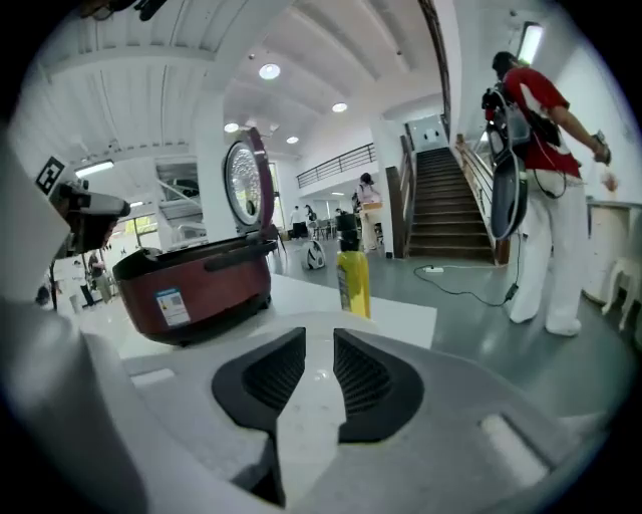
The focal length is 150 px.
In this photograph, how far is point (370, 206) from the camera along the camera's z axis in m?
2.270

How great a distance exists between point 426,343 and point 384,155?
95.28 inches

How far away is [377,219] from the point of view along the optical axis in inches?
88.63

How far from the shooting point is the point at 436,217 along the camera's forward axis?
2.091m

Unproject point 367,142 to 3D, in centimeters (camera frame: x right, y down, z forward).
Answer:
(187.5, -413.2, 476.4)

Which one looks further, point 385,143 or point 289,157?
point 289,157

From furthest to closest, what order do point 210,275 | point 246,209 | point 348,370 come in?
point 246,209 > point 210,275 > point 348,370

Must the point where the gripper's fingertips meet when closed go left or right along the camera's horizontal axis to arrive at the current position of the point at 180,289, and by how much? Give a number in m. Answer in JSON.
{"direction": "left", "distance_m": 0.217}

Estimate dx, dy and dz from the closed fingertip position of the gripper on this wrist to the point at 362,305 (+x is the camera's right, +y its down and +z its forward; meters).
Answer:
(0.085, 0.039, 0.141)

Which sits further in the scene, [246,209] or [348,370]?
[246,209]

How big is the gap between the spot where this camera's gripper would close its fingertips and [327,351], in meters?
0.155

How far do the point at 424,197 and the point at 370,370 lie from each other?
3.453 metres

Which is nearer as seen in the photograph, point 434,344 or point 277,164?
point 434,344

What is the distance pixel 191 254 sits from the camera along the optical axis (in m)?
0.210

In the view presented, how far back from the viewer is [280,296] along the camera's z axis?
43.8cm

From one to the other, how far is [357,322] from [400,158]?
3.593 meters

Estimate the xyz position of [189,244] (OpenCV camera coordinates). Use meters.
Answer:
(-1.445, -0.093, 1.406)

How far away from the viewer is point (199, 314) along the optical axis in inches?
8.47

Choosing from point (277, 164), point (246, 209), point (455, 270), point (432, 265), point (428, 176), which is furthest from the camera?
point (277, 164)

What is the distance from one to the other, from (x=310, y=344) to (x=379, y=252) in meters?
2.413

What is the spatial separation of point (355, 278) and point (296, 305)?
20.2 centimetres

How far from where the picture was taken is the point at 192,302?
0.207 m

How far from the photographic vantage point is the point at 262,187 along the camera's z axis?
1.043ft

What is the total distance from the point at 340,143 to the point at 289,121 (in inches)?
87.17

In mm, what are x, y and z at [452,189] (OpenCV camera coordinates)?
(2668, -1251, 2260)

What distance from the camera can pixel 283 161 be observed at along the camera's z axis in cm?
651.6

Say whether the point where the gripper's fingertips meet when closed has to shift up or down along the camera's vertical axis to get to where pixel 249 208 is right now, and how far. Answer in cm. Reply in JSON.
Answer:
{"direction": "up", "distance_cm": 18.1}
